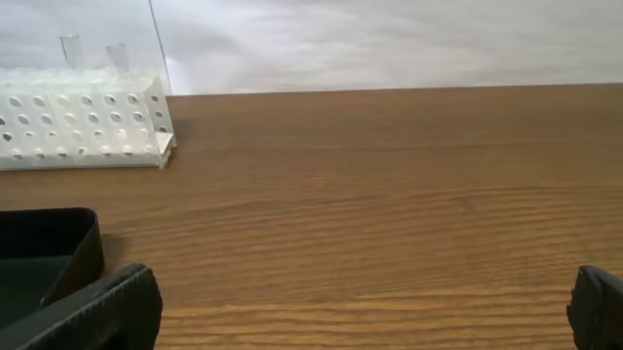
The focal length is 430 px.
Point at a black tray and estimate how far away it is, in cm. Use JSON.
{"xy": [40, 247], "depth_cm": 33.0}
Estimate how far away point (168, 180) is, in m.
0.434
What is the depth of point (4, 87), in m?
0.403
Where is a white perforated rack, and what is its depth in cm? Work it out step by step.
Position in the image: (51, 117)
Edge pixels: (60, 69), (63, 166)
Size in pixels = sqrt((63 - 60)**2 + (166 - 69)**2) = 97 px
Real size ~ 10.1 cm
Distance = focal length * real size / size in pixels = 430 * 10.1 / 97 = 44.8 cm
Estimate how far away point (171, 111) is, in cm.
57.1
